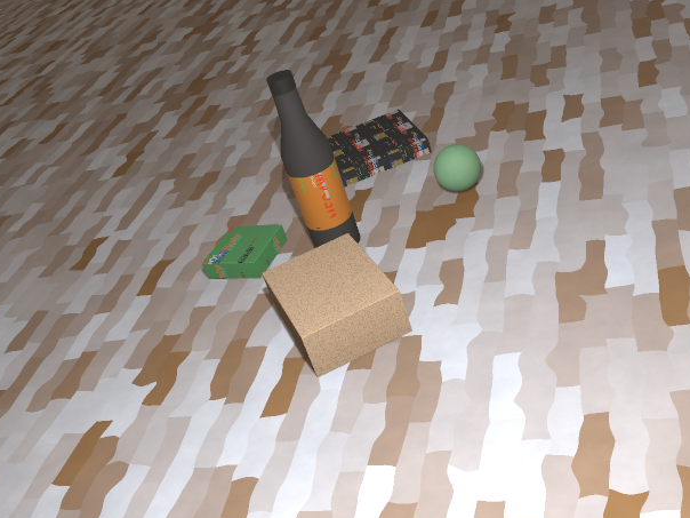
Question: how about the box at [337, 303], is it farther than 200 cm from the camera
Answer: No

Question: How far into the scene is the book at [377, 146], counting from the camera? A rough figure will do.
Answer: Roughly 122 cm from the viewpoint.

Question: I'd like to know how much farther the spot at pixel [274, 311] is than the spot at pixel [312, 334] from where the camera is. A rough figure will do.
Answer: Depth difference is 15 cm.

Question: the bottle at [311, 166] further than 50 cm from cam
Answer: Yes

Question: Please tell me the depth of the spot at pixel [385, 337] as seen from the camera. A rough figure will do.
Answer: The spot at pixel [385, 337] sits about 88 cm away.

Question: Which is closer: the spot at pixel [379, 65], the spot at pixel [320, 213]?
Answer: The spot at pixel [320, 213] is nearer the lens.

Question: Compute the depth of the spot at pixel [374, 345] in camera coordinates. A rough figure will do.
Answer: Looks like 88 cm.

